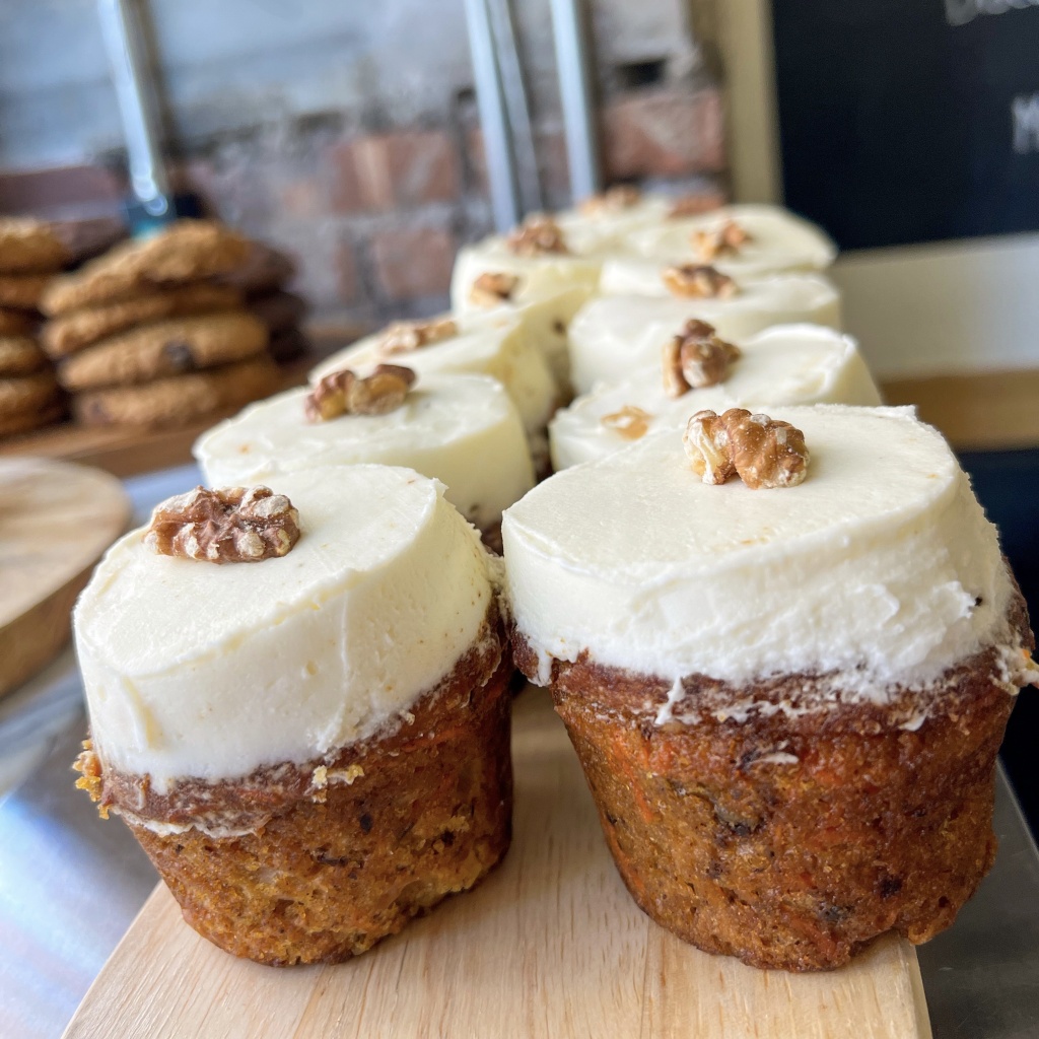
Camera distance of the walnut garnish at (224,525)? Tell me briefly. 25.4 centimetres, roughly.
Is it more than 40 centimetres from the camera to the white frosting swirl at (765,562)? no
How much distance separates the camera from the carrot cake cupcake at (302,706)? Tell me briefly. The depth is 24.3 centimetres.
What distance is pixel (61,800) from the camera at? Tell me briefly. Estimated at 30.6 centimetres.
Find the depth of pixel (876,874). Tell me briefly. 24.4 centimetres.
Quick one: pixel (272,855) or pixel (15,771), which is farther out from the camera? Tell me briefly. My answer is pixel (15,771).
